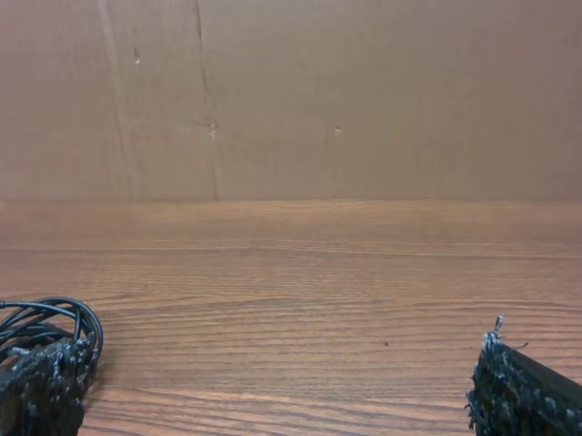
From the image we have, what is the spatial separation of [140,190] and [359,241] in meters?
0.38

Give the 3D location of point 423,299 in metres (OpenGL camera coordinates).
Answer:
(0.134, -0.082, -0.398)

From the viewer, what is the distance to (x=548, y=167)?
1.932ft

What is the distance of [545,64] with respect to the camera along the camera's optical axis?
528mm

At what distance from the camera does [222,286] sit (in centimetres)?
43.3

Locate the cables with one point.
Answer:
(17, 336)

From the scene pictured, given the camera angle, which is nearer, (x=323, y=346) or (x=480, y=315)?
(x=323, y=346)

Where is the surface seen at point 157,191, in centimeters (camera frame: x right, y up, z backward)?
(-22.4, 4.4, -65.5)

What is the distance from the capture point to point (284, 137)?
0.60 m

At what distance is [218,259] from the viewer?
483mm

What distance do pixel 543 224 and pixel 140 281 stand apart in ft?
1.71

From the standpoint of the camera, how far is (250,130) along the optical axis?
23.57 inches

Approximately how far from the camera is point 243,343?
353mm

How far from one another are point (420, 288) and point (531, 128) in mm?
330

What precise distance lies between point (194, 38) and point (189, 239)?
28.3cm

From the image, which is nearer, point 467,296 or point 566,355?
point 566,355

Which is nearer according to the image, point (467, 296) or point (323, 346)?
point (323, 346)

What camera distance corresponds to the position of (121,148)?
0.63 metres
